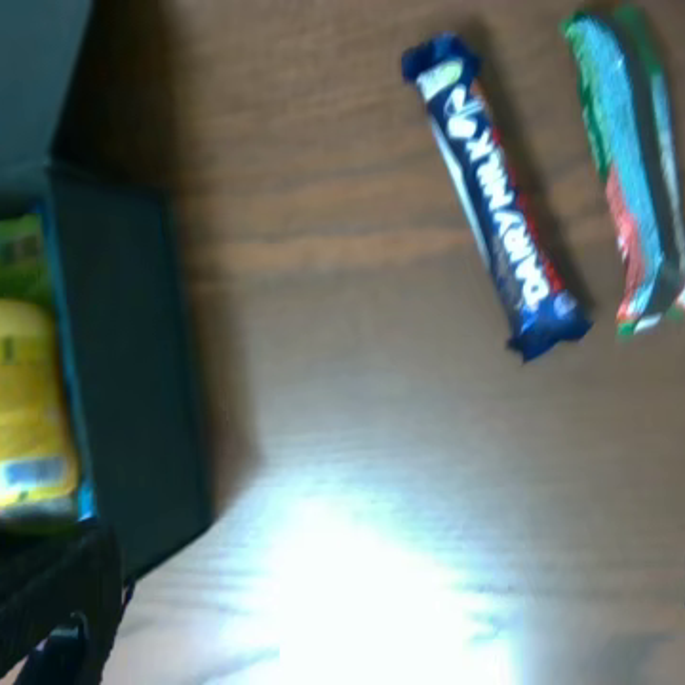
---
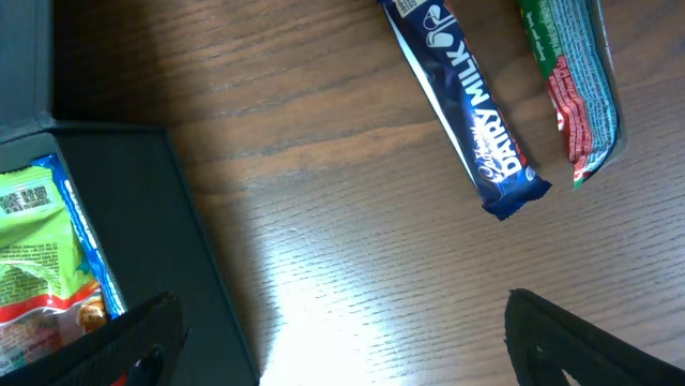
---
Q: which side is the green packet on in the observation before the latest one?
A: Right.
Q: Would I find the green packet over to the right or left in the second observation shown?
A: Right.
